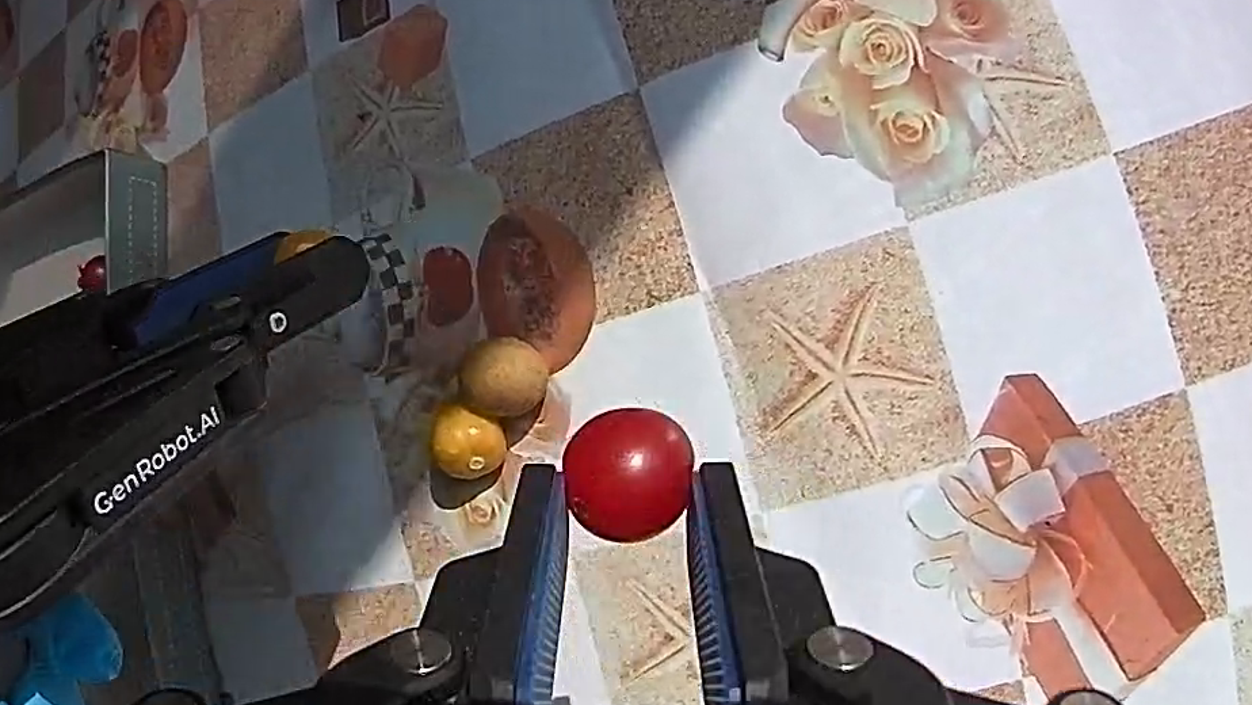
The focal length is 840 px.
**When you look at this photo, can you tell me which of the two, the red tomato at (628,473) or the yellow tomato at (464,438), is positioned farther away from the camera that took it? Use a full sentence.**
Between the red tomato at (628,473) and the yellow tomato at (464,438), the more distant from the lens is the yellow tomato.

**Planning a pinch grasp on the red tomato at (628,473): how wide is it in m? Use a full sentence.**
The red tomato at (628,473) measures 0.018 meters across.

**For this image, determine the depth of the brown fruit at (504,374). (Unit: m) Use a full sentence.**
Seen from the camera, the brown fruit at (504,374) lies at a depth of 0.241 meters.

